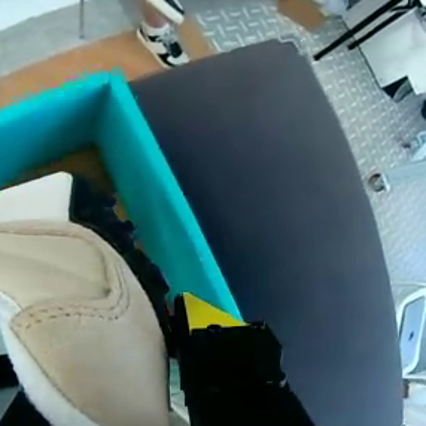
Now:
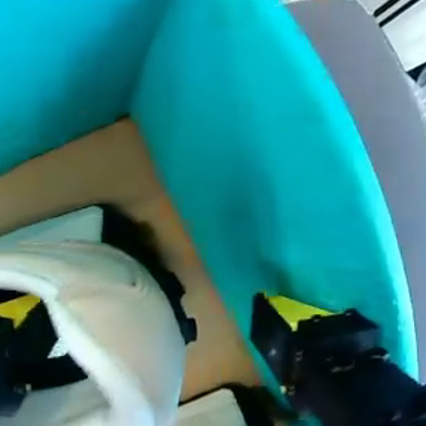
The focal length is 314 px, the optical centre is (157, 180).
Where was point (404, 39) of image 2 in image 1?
[381, 56]
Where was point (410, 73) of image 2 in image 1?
[385, 89]
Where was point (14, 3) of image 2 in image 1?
[36, 112]
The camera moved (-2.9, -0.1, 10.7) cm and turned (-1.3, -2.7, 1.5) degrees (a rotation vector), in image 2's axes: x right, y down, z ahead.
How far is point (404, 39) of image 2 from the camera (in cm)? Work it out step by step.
Match in image 1: (381, 56)
Lens distortion: too large to triangulate
Depth by eye ~ 126.8 cm
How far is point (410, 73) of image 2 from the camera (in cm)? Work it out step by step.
Match in image 1: (385, 89)
Lens distortion: too large to triangulate
Depth by eye ~ 139.5 cm
